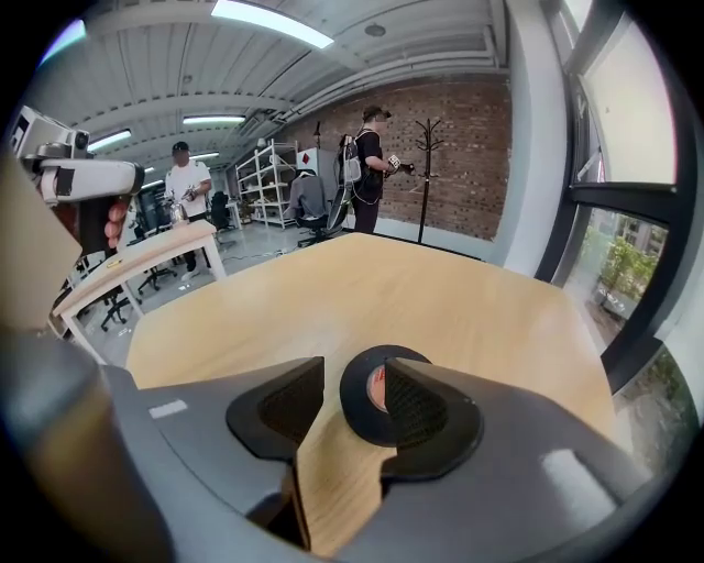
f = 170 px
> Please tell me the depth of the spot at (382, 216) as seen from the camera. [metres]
2.74 m
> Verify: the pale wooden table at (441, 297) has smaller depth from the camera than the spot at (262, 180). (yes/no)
Yes
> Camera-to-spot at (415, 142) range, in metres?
1.85 m
